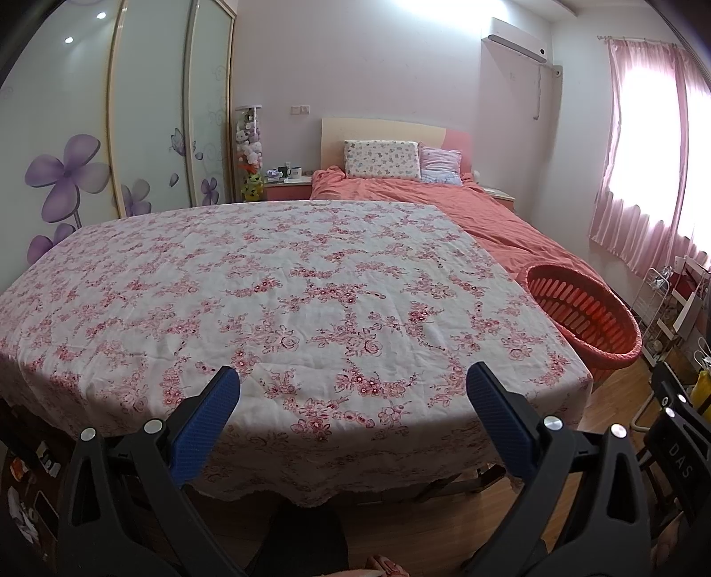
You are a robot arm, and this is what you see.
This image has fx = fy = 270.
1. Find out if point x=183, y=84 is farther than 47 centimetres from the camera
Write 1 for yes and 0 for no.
1
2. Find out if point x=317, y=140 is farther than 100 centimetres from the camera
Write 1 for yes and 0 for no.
1
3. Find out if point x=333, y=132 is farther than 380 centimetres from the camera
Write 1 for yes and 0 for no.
0
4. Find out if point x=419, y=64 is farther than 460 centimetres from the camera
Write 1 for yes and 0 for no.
0
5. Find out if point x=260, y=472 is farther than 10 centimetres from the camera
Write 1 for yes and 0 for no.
1
